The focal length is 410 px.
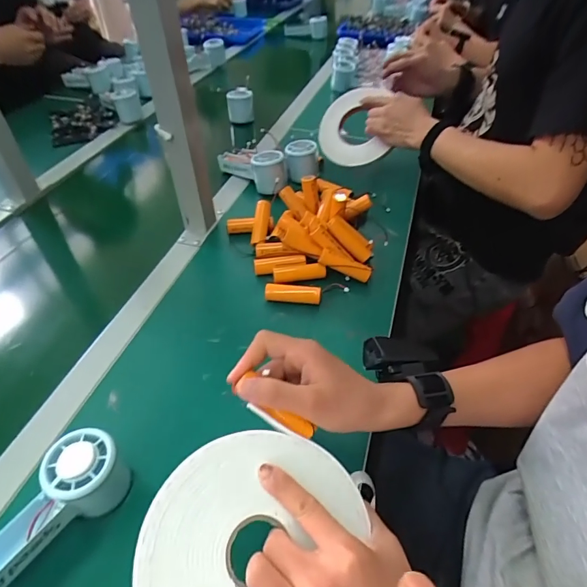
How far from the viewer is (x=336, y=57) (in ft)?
3.67

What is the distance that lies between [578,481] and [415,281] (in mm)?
473

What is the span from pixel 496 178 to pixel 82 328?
81.3cm

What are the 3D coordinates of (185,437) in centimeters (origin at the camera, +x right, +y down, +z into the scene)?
(-11.3, 15.1, 42.7)

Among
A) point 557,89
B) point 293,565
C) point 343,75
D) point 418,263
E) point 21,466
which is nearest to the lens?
point 293,565

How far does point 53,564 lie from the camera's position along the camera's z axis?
33.1cm

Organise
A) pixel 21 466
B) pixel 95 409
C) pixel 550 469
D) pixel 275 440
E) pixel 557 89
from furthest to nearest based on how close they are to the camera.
pixel 557 89, pixel 95 409, pixel 21 466, pixel 550 469, pixel 275 440

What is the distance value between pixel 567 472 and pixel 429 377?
12.5cm

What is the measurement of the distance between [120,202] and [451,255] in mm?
1181

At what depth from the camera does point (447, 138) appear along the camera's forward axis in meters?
0.64

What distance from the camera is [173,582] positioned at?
0.25 meters

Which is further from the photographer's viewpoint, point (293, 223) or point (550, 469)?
point (293, 223)

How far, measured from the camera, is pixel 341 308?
0.53 metres

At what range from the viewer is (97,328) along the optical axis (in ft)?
2.83

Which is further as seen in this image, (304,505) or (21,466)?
(21,466)

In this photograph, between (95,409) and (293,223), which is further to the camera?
(293,223)

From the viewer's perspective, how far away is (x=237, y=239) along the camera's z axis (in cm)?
63.3

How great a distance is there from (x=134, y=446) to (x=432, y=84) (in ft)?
2.81

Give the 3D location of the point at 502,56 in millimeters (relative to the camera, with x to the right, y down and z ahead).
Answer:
(321, -364, 625)

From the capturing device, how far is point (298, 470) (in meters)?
0.30

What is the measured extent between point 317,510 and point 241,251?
1.362 ft

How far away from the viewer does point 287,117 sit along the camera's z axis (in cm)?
99.7

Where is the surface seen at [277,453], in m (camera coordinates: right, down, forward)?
(-0.012, 0.119, 0.301)
